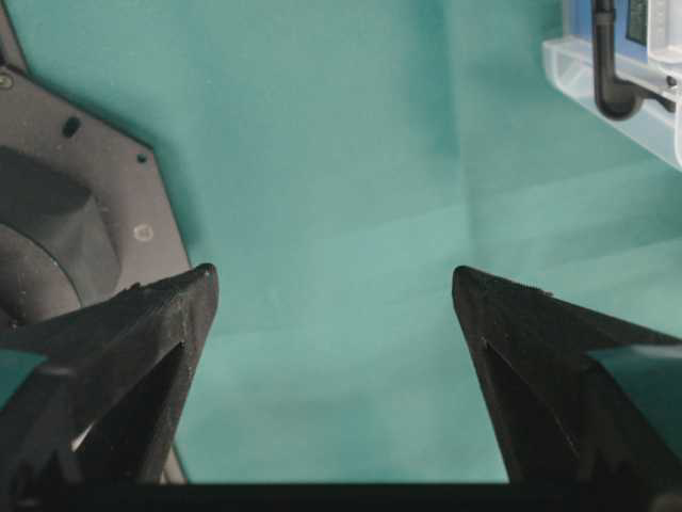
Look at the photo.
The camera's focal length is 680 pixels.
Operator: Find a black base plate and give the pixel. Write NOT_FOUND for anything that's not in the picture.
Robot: (x=117, y=192)
